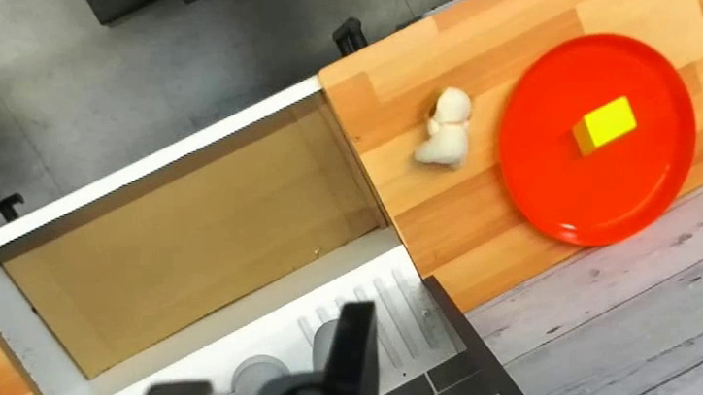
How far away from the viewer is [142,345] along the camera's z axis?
0.72 meters

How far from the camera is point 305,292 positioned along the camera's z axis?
628 millimetres

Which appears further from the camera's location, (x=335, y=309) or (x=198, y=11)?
(x=198, y=11)

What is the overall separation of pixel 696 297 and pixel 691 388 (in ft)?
0.33

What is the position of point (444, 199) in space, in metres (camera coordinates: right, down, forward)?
(0.080, 0.002, 0.608)

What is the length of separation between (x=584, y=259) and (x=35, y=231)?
490 mm

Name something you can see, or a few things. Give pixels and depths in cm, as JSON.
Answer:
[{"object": "faucet", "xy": [258, 375], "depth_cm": 60.5}]

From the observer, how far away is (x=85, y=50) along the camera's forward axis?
3.695 ft

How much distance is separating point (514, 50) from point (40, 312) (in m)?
0.49

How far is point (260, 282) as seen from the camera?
718 mm

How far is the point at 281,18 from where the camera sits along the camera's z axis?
3.676 feet

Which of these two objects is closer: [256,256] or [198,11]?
[256,256]

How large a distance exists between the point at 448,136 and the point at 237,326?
0.25 m

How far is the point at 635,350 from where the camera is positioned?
17.26 inches

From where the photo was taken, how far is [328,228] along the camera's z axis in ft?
2.34

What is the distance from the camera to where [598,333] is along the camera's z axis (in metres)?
0.48

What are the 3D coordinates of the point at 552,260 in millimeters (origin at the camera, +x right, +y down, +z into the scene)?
(179, 56, 615)
